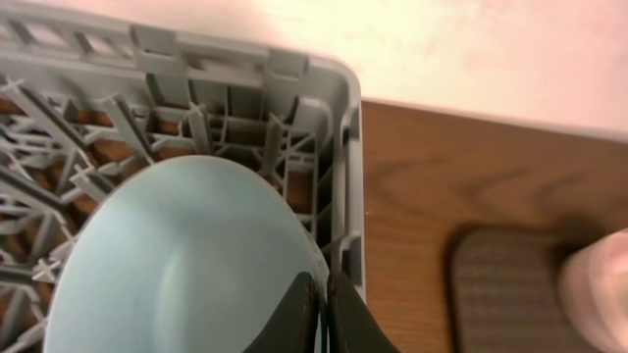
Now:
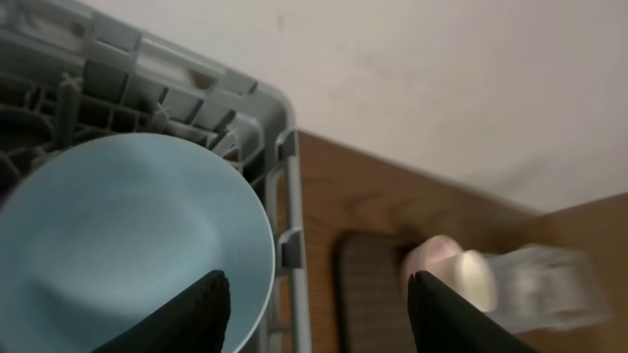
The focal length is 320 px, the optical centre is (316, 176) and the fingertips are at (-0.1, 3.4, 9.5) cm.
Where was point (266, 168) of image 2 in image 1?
[334, 157]
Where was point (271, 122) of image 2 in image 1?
[337, 100]
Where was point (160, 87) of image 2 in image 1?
[221, 86]
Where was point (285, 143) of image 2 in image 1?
[351, 125]
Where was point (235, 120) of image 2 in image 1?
[300, 106]
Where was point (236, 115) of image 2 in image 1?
[300, 100]
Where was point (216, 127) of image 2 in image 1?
[288, 117]
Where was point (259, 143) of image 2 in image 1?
[328, 129]
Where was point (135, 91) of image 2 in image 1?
[200, 94]
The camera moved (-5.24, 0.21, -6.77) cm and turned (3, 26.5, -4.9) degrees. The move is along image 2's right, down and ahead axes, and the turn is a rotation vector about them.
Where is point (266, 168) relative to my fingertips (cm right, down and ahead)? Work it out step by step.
Match in image 1: (334, 157)
Lens distortion: small
With the camera's turn undone = (334, 157) rotated by (-3, -26.5, 4.9) degrees = (180, 168)
Shift in x = 180 - 266 = -86 px
Pixels from centre = 180 - 316 = -136 px
Depth = (focal length * move right - pixels from centre * move ahead) / shift = (320 * (-5.24) - (-136) * (-6.77)) / (-86) = (-1676.8 - 920.72) / (-86) = -2597.52 / (-86) = 30.2 cm
Right of the camera = (x - centre x) * depth / focal length = (266 - 316) * 30.2 / 320 = -4.7 cm
Down from the camera = (y - centre y) * depth / focal length = (168 - 176) * 30.2 / 320 = -0.8 cm
Offset = (right, down, depth) - fingertips = (-4.7, -0.8, 30.2) - (-0.1, 3.4, 9.5) = (-4.6, -4.2, 20.7) cm
If I closed now, would that point be between the fingertips? no
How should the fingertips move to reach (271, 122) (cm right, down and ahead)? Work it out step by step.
Match in image 1: (337, 100)
Lens distortion: small
With the camera's turn undone = (337, 100) rotated by (-3, -26.5, 4.9) degrees = (189, 108)
Shift in x = 189 - 271 = -82 px
Pixels from centre = 189 - 316 = -127 px
Depth = (focal length * move right - pixels from centre * move ahead) / shift = (320 * (-5.24) - (-127) * (-6.77)) / (-82) = (-1676.8 - 859.79) / (-82) = -2536.59 / (-82) = 30.9 cm
Right of the camera = (x - centre x) * depth / focal length = (271 - 316) * 30.9 / 320 = -4.3 cm
Down from the camera = (y - centre y) * depth / focal length = (122 - 176) * 30.9 / 320 = -5.2 cm
Offset = (right, down, depth) - fingertips = (-4.3, -5.2, 30.9) - (-0.1, 3.4, 9.5) = (-4.2, -8.6, 21.4) cm
If I closed now, would that point be between the fingertips? no
